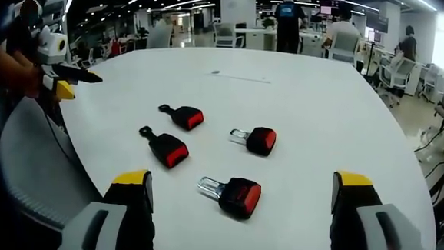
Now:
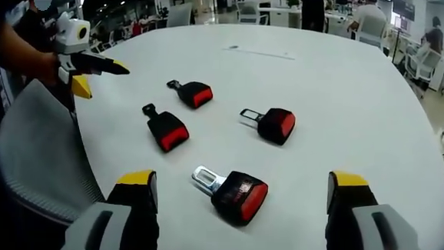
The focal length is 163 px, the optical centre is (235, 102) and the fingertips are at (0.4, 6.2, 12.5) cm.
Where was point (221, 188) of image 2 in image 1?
[225, 192]
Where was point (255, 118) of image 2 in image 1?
[243, 137]
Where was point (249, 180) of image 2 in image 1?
[246, 182]
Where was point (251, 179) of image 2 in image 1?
[248, 182]
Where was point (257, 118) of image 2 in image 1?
[245, 136]
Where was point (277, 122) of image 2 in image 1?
[262, 138]
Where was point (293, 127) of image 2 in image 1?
[274, 141]
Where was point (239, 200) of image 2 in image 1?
[241, 198]
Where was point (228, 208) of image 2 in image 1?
[233, 205]
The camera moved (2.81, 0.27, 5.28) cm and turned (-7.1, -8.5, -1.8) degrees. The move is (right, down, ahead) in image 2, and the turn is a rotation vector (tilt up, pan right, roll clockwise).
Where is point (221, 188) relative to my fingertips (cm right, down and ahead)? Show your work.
Match in image 1: (225, 192)
Lens distortion: significant, but it mostly cancels in the depth
Corrected for the turn = (225, 192) rotated by (7.1, 8.5, 1.8) degrees = (247, 167)
Shift in x = 247 − 221 = 26 px
Pixels from centre = 247 − 235 = 12 px
Depth = (focal length × move right − pixels from centre × move ahead) / shift = (163 × 2.81 − 12 × 5.28) / 26 = (458.03 − 63.36) / 26 = 394.67 / 26 = 15.2 cm
Right of the camera ≈ -1.5 cm
Down from the camera ≈ 8.9 cm
Offset = (right, down, depth) − fingertips = (-1.5, 8.9, 15.2) − (0.4, 6.2, 12.5) = (-1.9, 2.7, 2.7) cm
Is that point where the fingertips would close? no
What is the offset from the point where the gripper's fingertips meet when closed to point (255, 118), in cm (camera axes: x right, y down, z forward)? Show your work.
Match in image 1: (243, 137)
Lens distortion: too large to triangulate
Depth by eye ≈ 27.5 cm
Right of the camera = (x − centre x) × depth / focal length = (255 − 235) × 27.5 / 163 = 3.4 cm
Down from the camera = (y − centre y) × depth / focal length = (118 − 102) × 27.5 / 163 = 2.7 cm
Offset = (right, down, depth) − fingertips = (3.4, 2.7, 27.5) − (0.4, 6.2, 12.5) = (3.0, -3.5, 15.0) cm
Is that point where the fingertips would close? no
